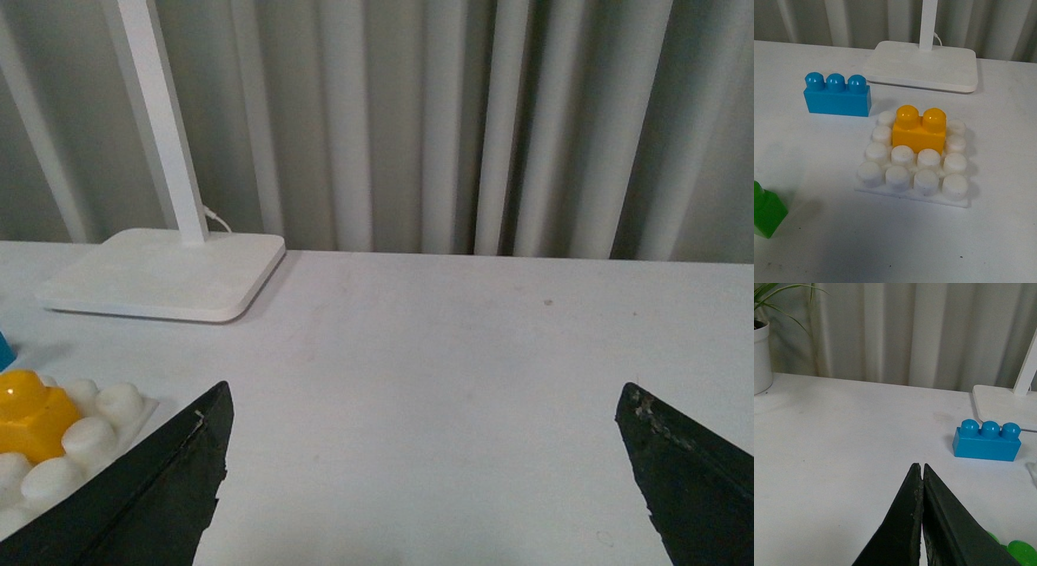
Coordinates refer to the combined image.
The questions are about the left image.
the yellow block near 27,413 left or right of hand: Left
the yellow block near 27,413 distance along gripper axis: 11.2 cm
